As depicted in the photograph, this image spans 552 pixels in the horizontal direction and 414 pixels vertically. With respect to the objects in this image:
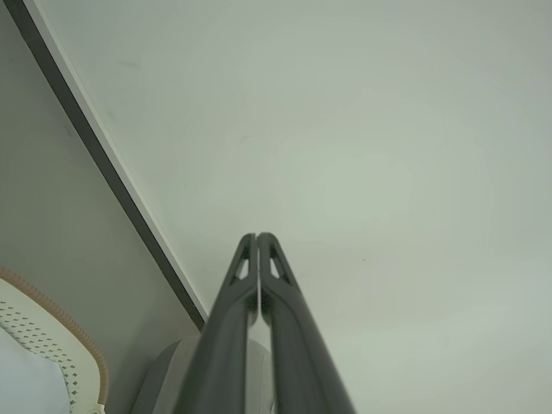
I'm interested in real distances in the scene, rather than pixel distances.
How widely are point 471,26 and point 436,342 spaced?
89.5 cm

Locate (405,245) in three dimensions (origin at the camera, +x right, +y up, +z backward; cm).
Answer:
(33.0, -9.9, -73.9)

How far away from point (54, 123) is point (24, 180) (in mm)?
156

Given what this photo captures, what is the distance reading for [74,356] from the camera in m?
0.374

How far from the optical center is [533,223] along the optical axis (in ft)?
2.268

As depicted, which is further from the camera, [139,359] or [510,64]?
[139,359]

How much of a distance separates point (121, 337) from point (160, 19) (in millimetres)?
679

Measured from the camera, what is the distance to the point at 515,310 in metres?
0.839

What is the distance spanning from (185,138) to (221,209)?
0.194 m

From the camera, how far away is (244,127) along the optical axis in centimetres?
59.8

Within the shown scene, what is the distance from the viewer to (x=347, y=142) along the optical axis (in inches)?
24.09

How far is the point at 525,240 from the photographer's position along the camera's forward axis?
71.5 cm

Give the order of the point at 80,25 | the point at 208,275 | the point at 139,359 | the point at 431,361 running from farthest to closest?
the point at 431,361 > the point at 208,275 > the point at 139,359 > the point at 80,25

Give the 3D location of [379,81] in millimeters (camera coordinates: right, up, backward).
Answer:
(195, 238, -551)

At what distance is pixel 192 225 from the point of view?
729 mm

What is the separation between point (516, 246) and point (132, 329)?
38.74 inches

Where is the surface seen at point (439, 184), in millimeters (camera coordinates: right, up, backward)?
(364, 50, -653)

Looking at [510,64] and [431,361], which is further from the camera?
[431,361]

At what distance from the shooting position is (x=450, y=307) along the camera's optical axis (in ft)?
2.770

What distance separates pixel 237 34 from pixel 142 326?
710mm

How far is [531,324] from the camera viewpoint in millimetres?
869

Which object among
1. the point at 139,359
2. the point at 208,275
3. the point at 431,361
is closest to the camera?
the point at 139,359
